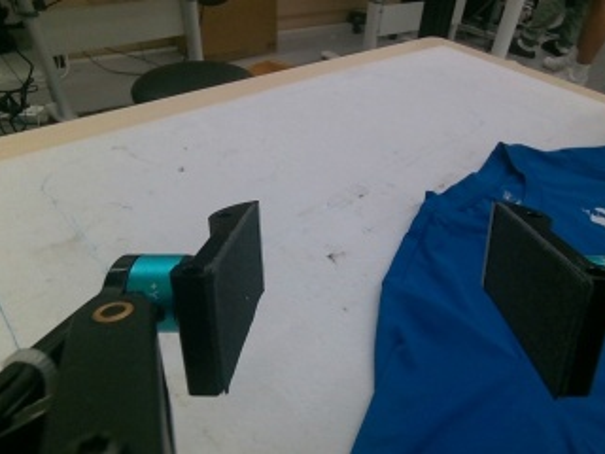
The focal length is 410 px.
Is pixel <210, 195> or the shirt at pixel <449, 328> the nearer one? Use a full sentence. Looking at pixel <210, 195> and the shirt at pixel <449, 328>, what sits nearer the lens is the shirt at pixel <449, 328>.
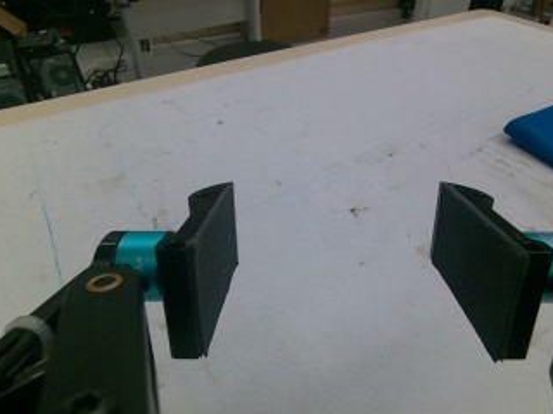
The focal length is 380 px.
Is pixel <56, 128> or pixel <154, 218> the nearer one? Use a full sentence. Looking at pixel <56, 128> and pixel <154, 218>, what sits nearer the lens is pixel <154, 218>.
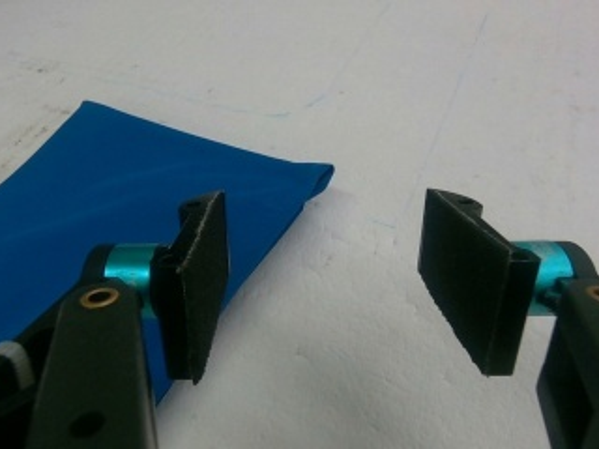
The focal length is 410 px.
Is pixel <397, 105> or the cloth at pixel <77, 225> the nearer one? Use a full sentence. Looking at pixel <397, 105> and the cloth at pixel <77, 225>, what sits nearer the lens is the cloth at pixel <77, 225>.
